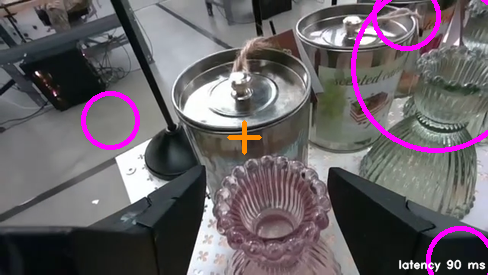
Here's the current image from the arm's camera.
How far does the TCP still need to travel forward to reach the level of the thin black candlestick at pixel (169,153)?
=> 3.9 in
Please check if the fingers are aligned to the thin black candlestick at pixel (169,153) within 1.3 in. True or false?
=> False
